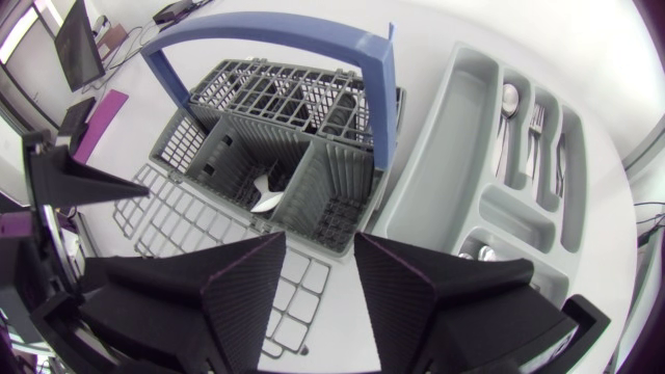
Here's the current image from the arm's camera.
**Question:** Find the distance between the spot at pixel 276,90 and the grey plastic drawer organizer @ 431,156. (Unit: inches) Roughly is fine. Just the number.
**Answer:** 8

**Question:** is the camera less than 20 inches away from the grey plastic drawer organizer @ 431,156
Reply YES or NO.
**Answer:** YES

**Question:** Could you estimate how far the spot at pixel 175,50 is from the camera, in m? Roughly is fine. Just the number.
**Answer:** 0.55

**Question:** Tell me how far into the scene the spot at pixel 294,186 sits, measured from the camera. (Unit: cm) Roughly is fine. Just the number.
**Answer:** 17

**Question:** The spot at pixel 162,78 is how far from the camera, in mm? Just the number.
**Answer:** 174

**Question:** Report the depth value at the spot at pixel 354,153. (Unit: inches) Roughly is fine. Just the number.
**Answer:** 7

